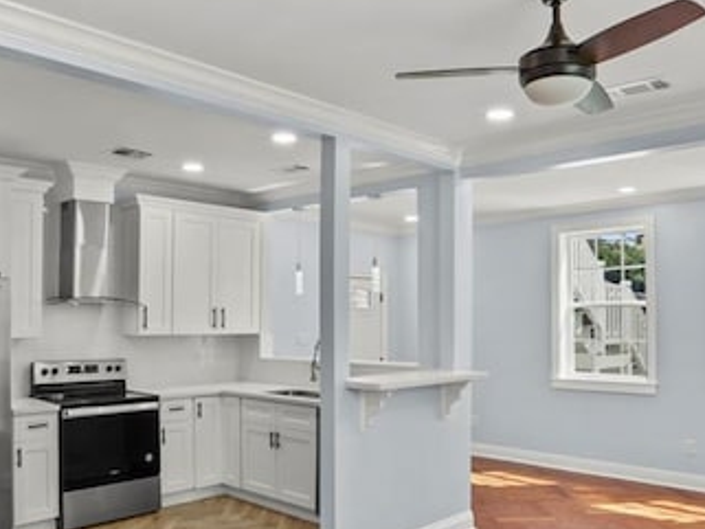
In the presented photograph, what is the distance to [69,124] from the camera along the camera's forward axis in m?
4.22

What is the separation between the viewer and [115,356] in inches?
220

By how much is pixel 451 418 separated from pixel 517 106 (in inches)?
78.7

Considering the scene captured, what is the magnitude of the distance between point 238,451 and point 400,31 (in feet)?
12.2

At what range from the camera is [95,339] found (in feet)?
18.0

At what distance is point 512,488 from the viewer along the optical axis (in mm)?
5958

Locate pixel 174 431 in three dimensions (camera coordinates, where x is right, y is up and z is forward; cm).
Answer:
(-137, -129, 536)

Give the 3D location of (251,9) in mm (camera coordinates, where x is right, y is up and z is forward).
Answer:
(-377, 932, 2745)

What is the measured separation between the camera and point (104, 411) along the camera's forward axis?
4.84 meters

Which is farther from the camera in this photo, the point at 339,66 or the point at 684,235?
the point at 684,235

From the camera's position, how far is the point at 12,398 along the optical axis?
4.62 m

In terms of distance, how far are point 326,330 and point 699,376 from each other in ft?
12.4

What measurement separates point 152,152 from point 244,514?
268 cm

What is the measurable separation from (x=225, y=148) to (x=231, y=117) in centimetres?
112

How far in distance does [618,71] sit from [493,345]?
442cm

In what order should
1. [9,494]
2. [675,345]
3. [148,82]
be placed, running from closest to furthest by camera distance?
[148,82] < [9,494] < [675,345]

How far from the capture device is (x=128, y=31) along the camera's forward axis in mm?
2915

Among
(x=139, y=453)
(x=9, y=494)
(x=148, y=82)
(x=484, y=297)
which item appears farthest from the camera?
(x=484, y=297)

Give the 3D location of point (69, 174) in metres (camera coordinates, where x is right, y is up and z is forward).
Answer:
(-2.04, 0.63, 5.19)

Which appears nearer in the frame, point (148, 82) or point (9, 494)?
point (148, 82)

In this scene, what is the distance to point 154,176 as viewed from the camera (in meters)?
5.72

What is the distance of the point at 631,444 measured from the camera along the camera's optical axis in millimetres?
6329

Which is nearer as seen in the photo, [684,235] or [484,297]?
[684,235]
